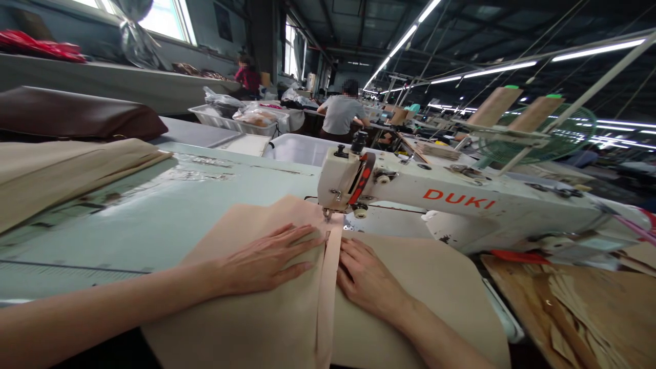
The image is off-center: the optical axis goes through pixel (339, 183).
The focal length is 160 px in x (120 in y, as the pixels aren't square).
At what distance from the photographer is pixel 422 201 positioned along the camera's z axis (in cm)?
23.6

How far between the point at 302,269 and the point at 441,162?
48.32 inches

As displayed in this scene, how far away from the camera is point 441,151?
1.24m

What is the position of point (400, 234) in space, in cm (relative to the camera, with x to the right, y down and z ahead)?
(14.1, 15.8, 36.8)

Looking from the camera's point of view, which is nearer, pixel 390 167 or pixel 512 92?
pixel 390 167

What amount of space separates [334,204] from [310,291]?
0.17m

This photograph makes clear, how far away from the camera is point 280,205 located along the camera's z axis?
0.37m

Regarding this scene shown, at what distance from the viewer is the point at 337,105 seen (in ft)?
5.05

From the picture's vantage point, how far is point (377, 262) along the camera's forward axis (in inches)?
9.93

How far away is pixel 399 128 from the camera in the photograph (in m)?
2.00

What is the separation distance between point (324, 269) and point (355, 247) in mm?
68

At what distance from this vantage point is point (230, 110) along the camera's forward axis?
4.259 ft

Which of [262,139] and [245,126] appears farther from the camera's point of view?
[245,126]

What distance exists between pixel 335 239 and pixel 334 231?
0.03 meters

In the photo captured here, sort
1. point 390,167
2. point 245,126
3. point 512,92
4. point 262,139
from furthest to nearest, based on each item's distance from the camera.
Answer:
point 245,126
point 262,139
point 512,92
point 390,167

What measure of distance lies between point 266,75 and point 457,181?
204.62 inches

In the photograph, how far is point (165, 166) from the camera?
414 mm

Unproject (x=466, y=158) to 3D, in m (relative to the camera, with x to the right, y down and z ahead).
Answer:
(1.293, -0.336, 1.614)

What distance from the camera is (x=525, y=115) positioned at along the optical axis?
39.1 cm

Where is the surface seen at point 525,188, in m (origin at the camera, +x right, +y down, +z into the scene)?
(0.287, 0.010, 0.244)

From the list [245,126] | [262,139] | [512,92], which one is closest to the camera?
[512,92]

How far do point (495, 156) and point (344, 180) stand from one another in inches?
37.72
